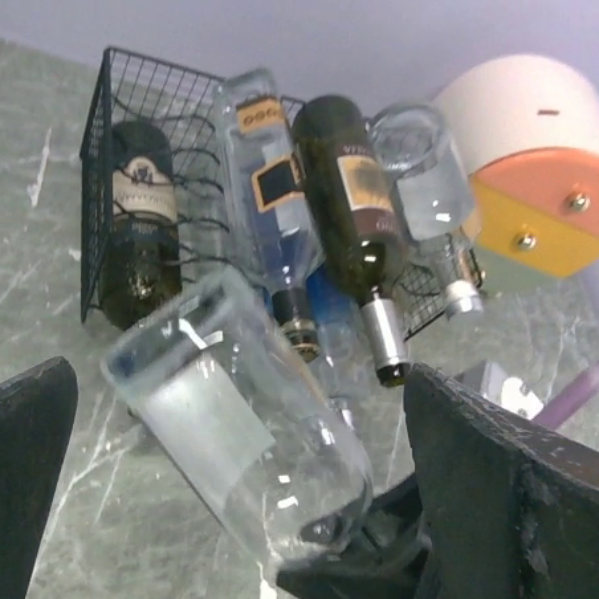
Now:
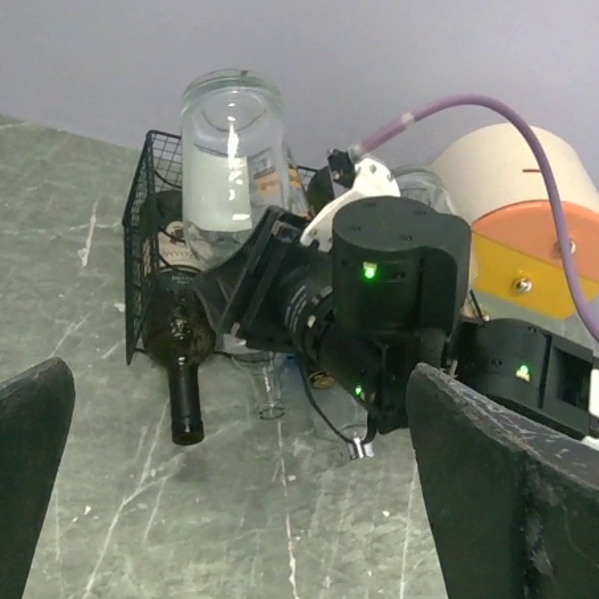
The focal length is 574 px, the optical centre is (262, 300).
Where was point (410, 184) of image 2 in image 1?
[410, 123]
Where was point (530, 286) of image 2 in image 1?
[534, 243]
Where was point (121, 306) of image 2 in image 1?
[76, 254]
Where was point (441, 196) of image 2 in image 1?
[444, 139]
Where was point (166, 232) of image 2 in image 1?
[125, 171]
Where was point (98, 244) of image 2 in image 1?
[51, 180]
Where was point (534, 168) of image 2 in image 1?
[550, 110]
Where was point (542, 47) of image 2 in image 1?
out of view
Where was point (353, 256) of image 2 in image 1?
moved
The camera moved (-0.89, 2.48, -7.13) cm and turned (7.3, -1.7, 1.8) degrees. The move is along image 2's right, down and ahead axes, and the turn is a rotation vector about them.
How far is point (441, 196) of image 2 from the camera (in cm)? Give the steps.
Same point in image 1: (444, 139)
Lens distortion: small
Corrected for the turn = (444, 139) rotated by (-7.3, 1.7, -1.8) degrees = (454, 209)
Disparity in x = 454 − 441 = 13 px
Pixels from centre = 454 − 262 = 192 px
Depth = (focal length × move right − pixels from centre × move ahead) / disparity = (574 × (-0.89) − 192 × (-7.13)) / 13 = (-510.86 − (-1368.96)) / 13 = 858.1 / 13 = 66.0 cm
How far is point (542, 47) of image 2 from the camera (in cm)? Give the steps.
Same point in image 1: out of view, so can't triangulate
Depth by eye ≈ 72.5 cm
